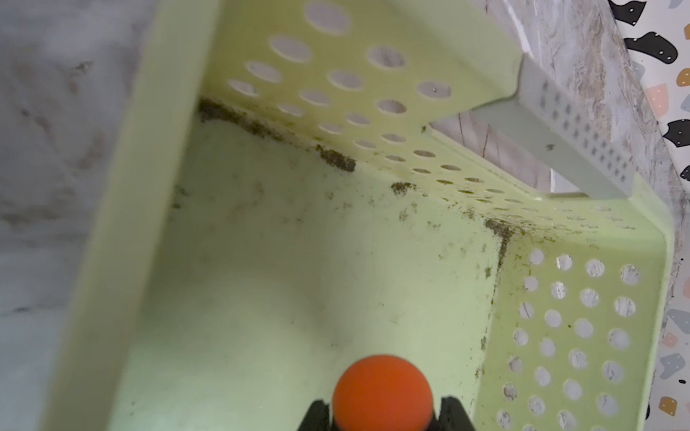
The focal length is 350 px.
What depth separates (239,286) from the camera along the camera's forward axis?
0.423 feet

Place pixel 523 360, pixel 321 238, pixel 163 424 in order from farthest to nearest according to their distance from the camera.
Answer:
pixel 523 360 → pixel 321 238 → pixel 163 424

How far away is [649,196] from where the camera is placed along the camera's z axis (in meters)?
0.124

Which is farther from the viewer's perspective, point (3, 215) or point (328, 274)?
point (328, 274)

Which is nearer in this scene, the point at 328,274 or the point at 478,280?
the point at 328,274

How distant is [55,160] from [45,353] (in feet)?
0.158

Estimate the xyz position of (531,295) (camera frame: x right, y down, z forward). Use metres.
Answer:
(0.108, 0.043, 0.191)

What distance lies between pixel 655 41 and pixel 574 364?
33.8 centimetres

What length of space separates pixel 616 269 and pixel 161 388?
198 mm

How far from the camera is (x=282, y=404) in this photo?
14.1 centimetres

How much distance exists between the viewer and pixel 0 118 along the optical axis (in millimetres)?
96

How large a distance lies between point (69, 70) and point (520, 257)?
21.2 cm

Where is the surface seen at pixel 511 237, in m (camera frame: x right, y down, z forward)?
(0.104, 0.013, 0.209)

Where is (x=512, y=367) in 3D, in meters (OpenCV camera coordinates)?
(0.097, 0.082, 0.192)

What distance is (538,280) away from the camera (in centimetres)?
19.0

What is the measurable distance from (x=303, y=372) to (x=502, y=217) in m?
0.129

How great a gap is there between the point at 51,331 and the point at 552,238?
0.703 ft

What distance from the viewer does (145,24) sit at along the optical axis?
0.360 feet

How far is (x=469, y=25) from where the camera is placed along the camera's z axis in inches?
2.64

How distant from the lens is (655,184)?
14.36 inches

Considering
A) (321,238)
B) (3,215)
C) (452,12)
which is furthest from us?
(321,238)

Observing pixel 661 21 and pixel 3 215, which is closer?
pixel 3 215

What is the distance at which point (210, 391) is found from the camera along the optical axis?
0.126 m
